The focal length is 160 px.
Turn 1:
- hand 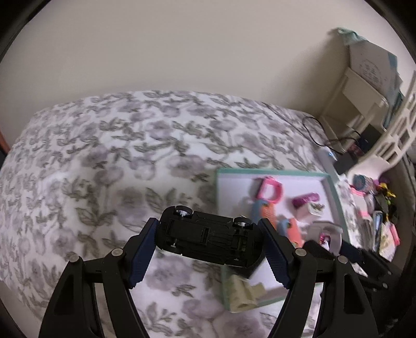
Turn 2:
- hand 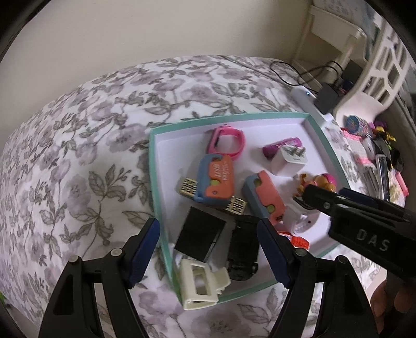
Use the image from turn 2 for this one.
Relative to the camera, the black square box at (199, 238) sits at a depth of 6.2 inches.
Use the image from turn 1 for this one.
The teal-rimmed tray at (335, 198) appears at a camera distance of 11.5 inches.
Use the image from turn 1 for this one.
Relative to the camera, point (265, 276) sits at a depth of 8.5 inches.
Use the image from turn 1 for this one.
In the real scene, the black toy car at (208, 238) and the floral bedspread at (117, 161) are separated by 10.9 inches, point to point.
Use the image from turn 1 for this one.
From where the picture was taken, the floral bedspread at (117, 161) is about 11.5 inches away.
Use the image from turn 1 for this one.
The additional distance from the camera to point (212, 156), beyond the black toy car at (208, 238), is 8.9 inches.
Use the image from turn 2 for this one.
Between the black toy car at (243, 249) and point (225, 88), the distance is 12.0 inches.
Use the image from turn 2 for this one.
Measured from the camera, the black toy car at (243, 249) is 6.1 inches away.
